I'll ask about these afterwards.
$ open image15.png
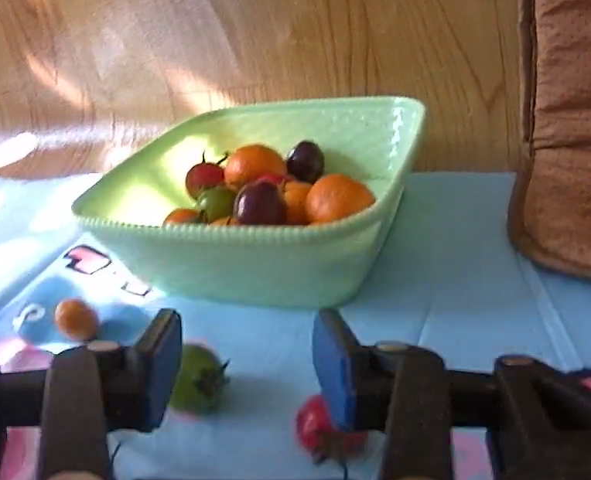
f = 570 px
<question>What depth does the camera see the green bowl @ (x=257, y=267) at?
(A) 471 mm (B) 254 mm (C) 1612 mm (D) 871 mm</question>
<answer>B</answer>
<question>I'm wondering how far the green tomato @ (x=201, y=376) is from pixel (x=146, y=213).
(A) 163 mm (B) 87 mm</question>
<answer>A</answer>
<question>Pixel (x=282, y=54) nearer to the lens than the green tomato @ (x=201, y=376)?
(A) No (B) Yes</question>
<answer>A</answer>
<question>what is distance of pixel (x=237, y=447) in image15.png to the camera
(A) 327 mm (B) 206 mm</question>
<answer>B</answer>
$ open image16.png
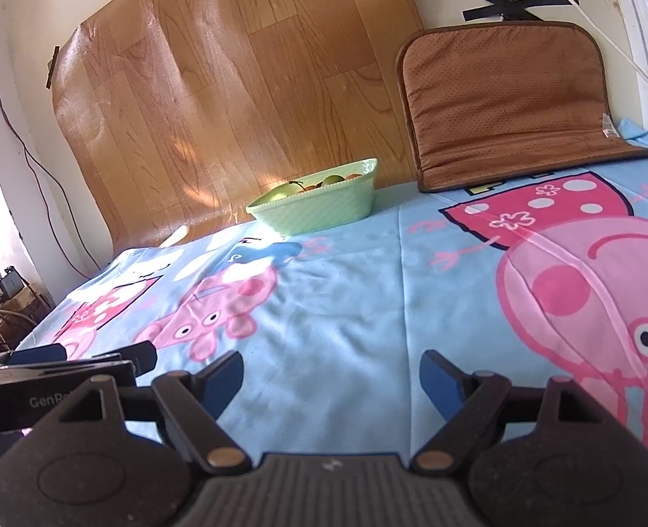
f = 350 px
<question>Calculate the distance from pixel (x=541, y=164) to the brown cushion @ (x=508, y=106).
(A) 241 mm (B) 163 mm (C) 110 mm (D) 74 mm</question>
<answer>B</answer>
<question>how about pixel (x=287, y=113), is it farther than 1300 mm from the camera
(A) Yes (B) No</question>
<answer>B</answer>
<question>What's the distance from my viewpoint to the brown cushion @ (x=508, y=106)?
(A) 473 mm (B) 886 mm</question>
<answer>A</answer>
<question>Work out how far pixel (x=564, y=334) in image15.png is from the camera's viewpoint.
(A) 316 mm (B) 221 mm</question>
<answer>B</answer>
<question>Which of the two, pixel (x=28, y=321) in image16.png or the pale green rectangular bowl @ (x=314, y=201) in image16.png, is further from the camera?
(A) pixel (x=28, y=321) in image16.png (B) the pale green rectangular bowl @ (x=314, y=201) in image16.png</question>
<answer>A</answer>
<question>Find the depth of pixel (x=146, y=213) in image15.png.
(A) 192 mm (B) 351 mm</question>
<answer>B</answer>
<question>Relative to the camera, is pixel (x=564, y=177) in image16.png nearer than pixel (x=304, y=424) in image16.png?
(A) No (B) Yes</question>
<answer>A</answer>
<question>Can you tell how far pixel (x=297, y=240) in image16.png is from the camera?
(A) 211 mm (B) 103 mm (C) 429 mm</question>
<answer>C</answer>
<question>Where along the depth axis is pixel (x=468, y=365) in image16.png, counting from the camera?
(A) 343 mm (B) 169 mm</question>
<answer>B</answer>
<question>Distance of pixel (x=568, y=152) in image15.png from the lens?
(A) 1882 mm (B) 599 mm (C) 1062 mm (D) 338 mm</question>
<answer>D</answer>
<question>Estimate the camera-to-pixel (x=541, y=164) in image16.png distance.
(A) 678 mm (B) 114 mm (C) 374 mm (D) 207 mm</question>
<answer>C</answer>
